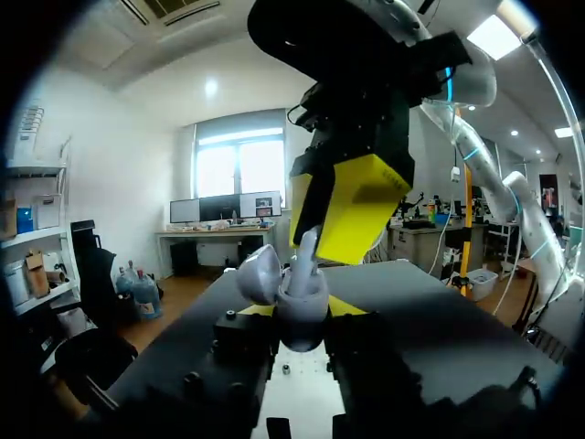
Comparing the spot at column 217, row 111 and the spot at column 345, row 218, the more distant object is the spot at column 217, row 111.
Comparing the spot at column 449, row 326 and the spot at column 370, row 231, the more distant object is the spot at column 449, row 326.
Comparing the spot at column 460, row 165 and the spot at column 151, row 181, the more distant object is the spot at column 460, row 165.
